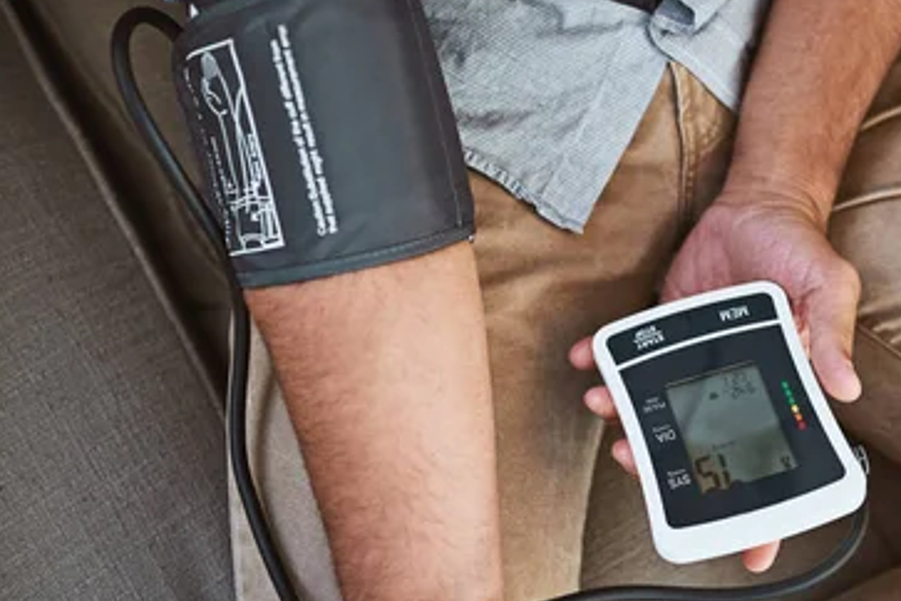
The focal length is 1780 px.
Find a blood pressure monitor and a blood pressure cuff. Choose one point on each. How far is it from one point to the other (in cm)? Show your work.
Blood pressure monitor: pixel (726, 423), depth ≈ 87.9 cm
Blood pressure cuff: pixel (321, 120), depth ≈ 80.4 cm
Offset in the image plane ≈ 23.4 cm
Depth offset = 87.9 − 80.4 = 7.5 cm
Straight-line distance = √(offset in the image plane² + depth offset²) = √(23.4² + 7.5²) = 24.6 cm
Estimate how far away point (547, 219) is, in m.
0.972
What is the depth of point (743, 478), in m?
0.866
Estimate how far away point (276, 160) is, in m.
0.809
